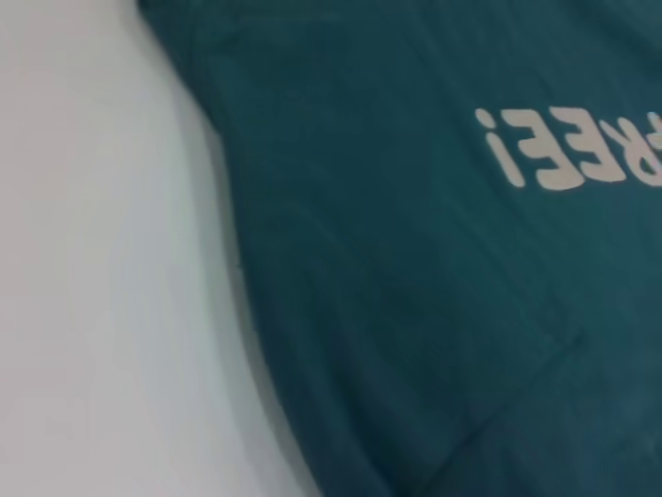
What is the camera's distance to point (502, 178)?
0.309m

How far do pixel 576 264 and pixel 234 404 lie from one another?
0.596ft

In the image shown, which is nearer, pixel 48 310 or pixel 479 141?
pixel 48 310

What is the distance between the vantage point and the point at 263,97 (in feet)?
0.865

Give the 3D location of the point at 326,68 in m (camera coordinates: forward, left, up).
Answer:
(0.292, -0.001, 0.085)

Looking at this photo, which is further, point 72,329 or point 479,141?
point 479,141

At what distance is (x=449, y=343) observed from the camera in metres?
0.240

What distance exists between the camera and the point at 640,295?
12.14 inches

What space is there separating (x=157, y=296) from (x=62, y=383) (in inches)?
1.57

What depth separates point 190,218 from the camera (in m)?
0.229

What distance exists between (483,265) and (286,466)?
12.5cm

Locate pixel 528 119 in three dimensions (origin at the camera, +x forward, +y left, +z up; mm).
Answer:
(346, -111, 72)

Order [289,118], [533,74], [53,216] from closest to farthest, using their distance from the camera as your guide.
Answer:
[53,216], [289,118], [533,74]

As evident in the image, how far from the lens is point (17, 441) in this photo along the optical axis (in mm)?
171

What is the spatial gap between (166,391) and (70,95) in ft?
0.384

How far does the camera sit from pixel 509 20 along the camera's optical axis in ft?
1.292

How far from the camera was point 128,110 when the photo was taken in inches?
9.52

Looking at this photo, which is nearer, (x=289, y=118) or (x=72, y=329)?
(x=72, y=329)

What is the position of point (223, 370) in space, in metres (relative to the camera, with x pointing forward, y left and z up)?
(0.205, 0.033, -0.038)

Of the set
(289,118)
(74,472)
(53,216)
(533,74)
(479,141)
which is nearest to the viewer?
(74,472)

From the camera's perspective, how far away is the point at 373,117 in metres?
0.291

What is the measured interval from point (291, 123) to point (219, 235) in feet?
0.209

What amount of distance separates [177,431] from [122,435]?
16 millimetres
